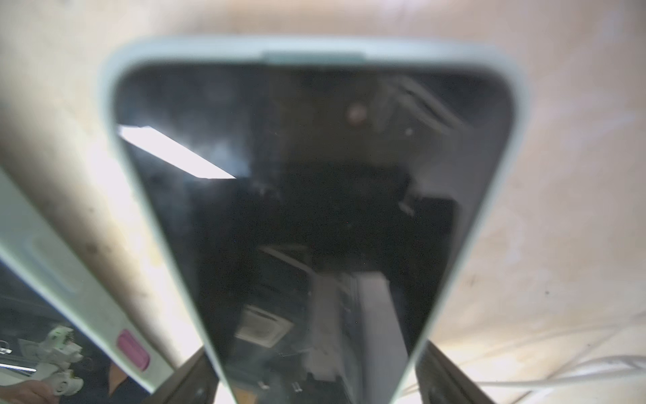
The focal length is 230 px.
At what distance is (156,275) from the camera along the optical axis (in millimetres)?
75

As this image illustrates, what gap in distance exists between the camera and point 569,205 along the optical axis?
6.3 centimetres

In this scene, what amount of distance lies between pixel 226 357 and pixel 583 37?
0.391 feet

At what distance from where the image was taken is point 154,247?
2.72 inches

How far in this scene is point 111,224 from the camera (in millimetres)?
64

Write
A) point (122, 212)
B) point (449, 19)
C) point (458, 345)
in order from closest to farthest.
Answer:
1. point (449, 19)
2. point (122, 212)
3. point (458, 345)

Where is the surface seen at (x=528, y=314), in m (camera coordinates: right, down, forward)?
(0.084, 0.038, 0.091)

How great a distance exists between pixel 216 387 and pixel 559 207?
0.420ft

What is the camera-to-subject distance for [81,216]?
62 mm

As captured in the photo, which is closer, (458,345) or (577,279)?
(577,279)

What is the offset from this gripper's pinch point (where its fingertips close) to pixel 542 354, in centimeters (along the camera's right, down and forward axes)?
(10.8, 1.3, 1.4)

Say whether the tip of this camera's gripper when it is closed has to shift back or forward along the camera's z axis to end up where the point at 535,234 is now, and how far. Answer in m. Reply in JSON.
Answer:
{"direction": "back", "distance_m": 0.027}

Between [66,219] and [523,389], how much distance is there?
223 millimetres

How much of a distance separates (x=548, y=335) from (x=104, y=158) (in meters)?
0.172

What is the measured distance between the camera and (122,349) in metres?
0.082

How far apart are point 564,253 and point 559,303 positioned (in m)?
0.029

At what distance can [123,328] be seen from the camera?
8.3 centimetres

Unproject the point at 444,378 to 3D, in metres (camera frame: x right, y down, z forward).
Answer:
(0.040, 0.049, 0.072)

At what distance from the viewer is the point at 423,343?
0.083m

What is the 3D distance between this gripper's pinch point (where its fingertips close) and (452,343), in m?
0.060

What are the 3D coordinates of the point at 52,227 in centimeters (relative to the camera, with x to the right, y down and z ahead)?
(-7.3, 0.3, 6.2)

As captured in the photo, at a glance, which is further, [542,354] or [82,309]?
[542,354]

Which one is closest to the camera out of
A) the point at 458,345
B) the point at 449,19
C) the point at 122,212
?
the point at 449,19

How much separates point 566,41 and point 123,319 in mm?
142

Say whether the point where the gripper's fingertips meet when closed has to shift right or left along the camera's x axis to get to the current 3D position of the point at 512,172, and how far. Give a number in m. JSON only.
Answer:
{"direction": "right", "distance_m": 0.049}

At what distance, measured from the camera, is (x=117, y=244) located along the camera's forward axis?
6.8 centimetres
